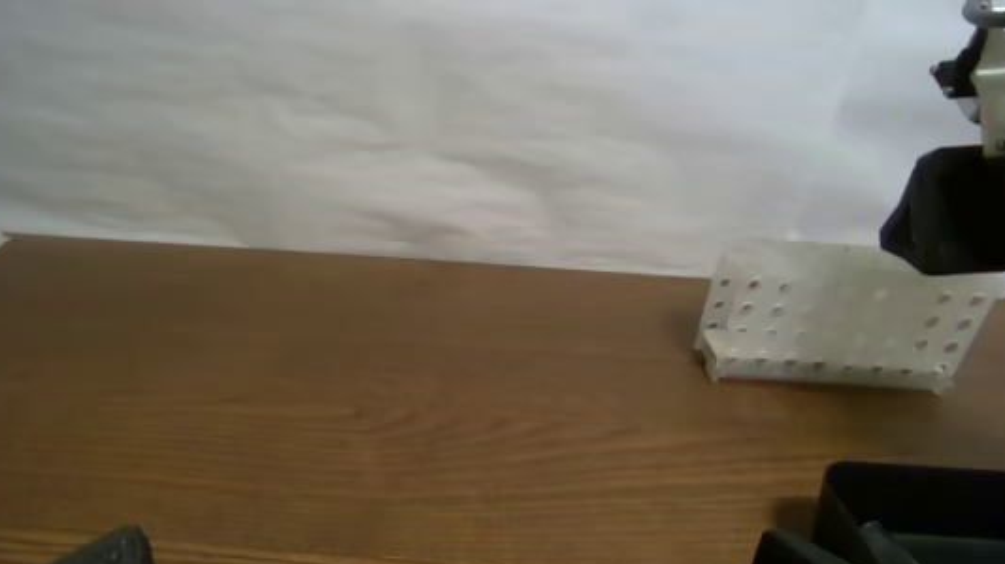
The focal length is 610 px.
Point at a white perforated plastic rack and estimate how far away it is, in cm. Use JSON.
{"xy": [823, 312], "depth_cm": 43.7}
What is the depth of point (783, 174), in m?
0.57
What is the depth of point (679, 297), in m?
0.59
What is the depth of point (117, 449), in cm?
37.2
